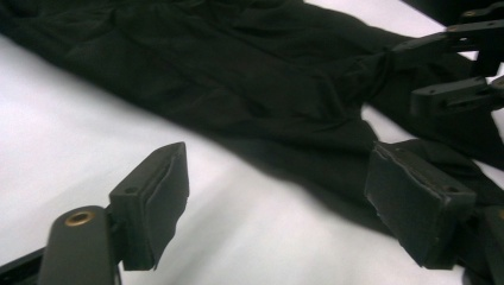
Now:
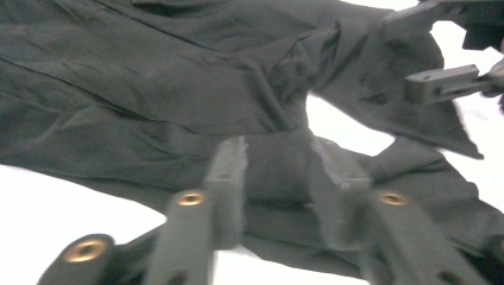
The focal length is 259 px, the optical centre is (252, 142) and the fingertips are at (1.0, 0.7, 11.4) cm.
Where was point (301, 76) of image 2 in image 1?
[362, 85]
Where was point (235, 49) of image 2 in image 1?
[309, 63]
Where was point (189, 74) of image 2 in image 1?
[276, 78]
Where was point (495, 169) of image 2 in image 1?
out of view
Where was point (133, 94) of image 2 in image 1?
[240, 87]
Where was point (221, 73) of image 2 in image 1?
[298, 79]
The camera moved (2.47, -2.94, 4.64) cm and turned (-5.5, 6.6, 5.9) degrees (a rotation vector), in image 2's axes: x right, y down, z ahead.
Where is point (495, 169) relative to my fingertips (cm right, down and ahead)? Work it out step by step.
Match in image 1: out of view, so can't triangulate
Depth ≈ 20.9 cm
Right of the camera ≈ 19.8 cm
Down from the camera ≈ 2.2 cm
From the fingertips = (right, down, depth) − fingertips = (19.8, 2.2, 20.9) − (1.0, 0.7, 11.4) = (18.8, 1.5, 9.5) cm
Between the fingers? no
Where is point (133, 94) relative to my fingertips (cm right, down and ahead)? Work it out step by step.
Match in image 1: (240, 87)
Lens distortion: small
Corrected for the turn = (240, 87) rotated by (5.5, -6.6, -5.9) degrees = (202, 63)
Parallax in x = 202 − 133 = 69 px
Pixels from centre = 202 − 252 = -50 px
Depth = (focal length × move right − pixels from centre × move ahead) ÷ parallax = (259 × 2.47 − (-50) × 4.64) ÷ 69 = (639.73 − (-232)) ÷ 69 = 871.73 ÷ 69 = 12.6 cm
Right of the camera = (x − centre x) × depth ÷ focal length = (133 − 252) × 12.6 ÷ 259 = -5.8 cm
Down from the camera = (y − centre y) × depth ÷ focal length = (94 − 142) × 12.6 ÷ 259 = -2.3 cm
From the fingertips = (right, down, depth) − fingertips = (-5.8, -2.3, 12.6) − (1.0, 0.7, 11.4) = (-6.8, -3.0, 1.2) cm
Between the fingers? no
